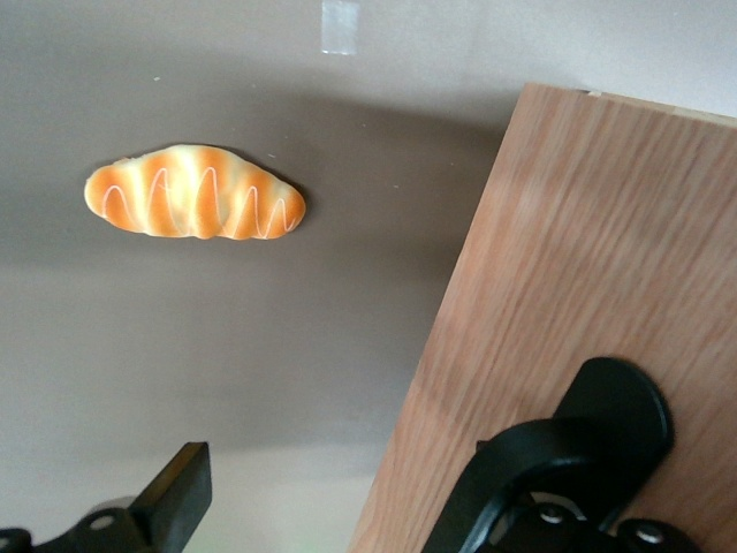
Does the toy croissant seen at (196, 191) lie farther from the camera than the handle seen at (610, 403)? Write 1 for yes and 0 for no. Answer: 1
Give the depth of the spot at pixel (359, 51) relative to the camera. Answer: 29.5 centimeters
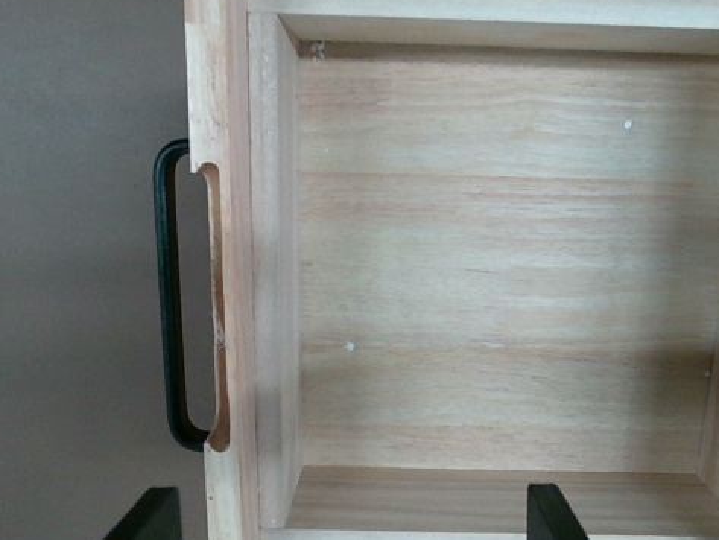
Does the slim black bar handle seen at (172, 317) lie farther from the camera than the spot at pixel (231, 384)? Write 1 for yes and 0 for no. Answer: 1
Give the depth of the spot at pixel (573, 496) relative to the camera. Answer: 35.0 centimeters
